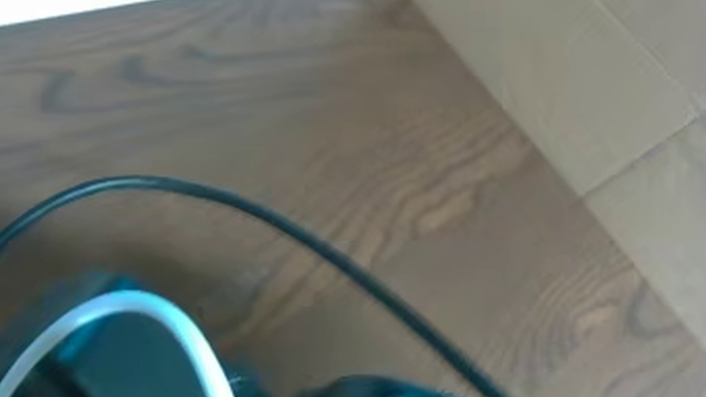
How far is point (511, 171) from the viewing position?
2.753 ft

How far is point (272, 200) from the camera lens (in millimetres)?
614

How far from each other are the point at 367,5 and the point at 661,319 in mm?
516

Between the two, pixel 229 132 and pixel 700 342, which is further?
pixel 700 342

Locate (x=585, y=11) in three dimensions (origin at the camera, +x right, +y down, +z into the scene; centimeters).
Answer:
(25.9, -21.2, 81.5)

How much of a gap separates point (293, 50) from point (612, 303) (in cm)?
45.7

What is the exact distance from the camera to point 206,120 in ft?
2.047

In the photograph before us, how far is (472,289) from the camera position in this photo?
2.269 ft

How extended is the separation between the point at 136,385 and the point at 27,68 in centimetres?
45.4

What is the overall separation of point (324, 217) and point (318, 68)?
19.9cm

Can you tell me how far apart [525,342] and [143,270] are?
391 mm

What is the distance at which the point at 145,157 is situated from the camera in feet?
1.842

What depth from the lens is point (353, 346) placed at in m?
0.574

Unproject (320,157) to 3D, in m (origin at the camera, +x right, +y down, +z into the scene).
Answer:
(-0.035, -0.041, 0.677)

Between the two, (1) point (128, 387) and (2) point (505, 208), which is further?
(2) point (505, 208)

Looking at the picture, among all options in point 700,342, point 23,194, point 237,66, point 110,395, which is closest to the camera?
point 110,395

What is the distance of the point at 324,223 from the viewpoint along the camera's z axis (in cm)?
63.3

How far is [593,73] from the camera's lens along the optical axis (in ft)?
2.725

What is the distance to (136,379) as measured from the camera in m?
0.184

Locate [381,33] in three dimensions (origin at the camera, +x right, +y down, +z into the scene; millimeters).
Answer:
(32, -205, 857)

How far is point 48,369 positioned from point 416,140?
0.629 metres

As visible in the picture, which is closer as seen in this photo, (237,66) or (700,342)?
(237,66)

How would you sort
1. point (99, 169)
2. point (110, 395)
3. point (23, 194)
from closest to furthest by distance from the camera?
point (110, 395) → point (23, 194) → point (99, 169)
